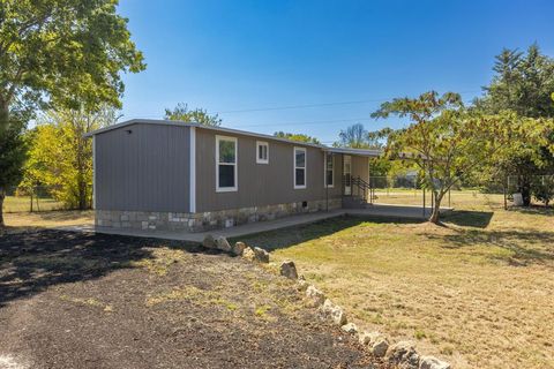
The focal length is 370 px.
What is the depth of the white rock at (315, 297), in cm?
403.9
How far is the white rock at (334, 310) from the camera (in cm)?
361.1
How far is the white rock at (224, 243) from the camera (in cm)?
695.7
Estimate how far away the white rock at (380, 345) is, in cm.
291.6
